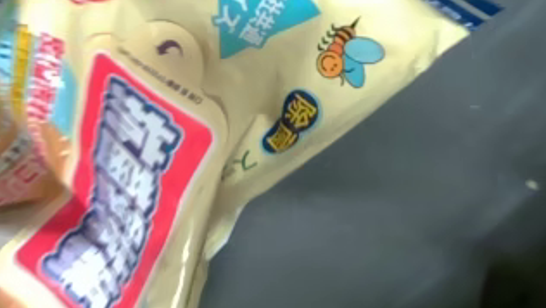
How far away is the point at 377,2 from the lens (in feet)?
0.53

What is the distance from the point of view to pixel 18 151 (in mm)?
171

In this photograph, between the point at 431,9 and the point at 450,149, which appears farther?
the point at 450,149

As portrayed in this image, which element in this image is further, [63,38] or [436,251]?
[436,251]

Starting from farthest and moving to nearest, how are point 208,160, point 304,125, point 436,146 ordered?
point 436,146 > point 304,125 > point 208,160

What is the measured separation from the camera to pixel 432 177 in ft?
0.65

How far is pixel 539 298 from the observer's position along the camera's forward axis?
84 mm

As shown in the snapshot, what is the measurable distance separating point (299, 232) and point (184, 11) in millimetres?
91

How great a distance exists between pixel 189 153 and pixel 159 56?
0.091 ft

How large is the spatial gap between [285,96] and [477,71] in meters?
0.07

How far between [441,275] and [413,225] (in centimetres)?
2.1

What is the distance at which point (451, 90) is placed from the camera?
0.19 metres

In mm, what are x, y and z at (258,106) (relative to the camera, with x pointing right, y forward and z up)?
(-5, 164, 14)

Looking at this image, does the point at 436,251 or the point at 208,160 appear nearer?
the point at 208,160

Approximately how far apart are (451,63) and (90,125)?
11.5cm

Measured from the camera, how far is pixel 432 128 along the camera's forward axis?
0.629 ft

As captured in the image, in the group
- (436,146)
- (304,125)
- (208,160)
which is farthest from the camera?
(436,146)

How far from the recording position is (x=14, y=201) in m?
0.17

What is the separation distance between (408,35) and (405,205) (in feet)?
0.20

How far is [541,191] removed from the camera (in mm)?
195

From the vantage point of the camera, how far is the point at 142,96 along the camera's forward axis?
14.9 centimetres

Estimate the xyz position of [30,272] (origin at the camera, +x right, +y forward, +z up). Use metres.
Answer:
(-0.073, 0.166, -0.035)

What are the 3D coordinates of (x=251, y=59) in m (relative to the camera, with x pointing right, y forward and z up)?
(-0.006, 0.158, 0.027)
